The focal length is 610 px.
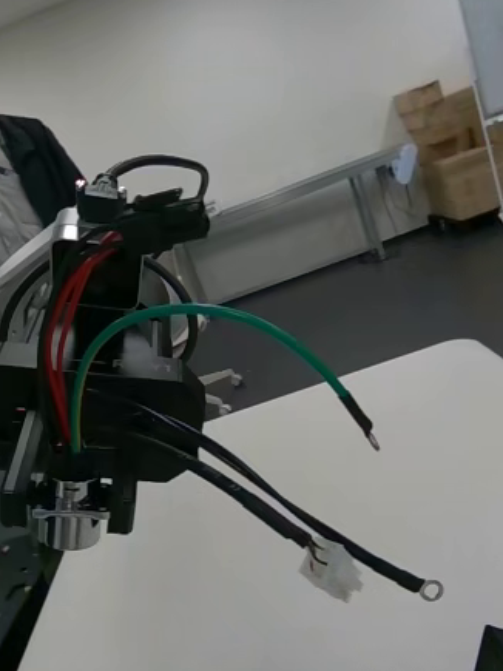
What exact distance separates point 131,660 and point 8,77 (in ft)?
16.990

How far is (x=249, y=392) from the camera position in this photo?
3.364 m

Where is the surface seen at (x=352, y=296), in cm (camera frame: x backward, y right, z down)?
(-434.6, 70.8, -27.1)

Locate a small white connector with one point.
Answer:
[332, 573]

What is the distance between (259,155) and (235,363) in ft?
6.517

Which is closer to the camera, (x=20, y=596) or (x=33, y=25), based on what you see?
(x=20, y=596)

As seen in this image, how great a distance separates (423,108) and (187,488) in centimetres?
462.5

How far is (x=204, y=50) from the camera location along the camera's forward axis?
15.749ft

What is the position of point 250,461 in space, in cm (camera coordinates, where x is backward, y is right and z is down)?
(-93.2, -0.2, 19.5)

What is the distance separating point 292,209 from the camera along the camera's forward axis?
16.842 feet

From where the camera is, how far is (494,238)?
455.8 cm

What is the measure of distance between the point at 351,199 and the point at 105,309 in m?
5.019

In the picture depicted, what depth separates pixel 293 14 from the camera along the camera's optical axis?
15.624 ft

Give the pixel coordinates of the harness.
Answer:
(201, 310)

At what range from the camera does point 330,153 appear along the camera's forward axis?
4996mm

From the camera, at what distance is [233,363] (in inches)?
153.27

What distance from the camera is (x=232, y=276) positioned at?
5236mm

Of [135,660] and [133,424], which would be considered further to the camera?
[135,660]

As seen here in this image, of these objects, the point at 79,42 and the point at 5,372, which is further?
the point at 79,42
